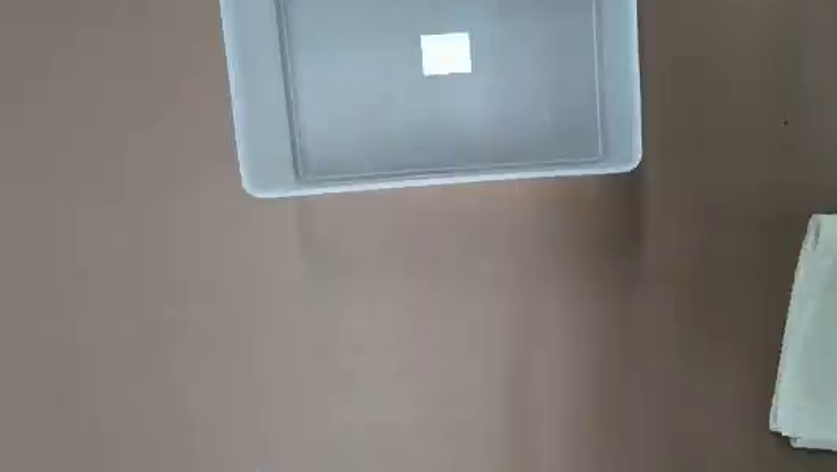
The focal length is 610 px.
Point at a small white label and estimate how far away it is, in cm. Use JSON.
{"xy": [446, 56], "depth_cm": 57.3}
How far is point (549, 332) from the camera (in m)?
0.612
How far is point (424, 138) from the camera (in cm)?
58.5
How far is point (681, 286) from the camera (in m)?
0.607
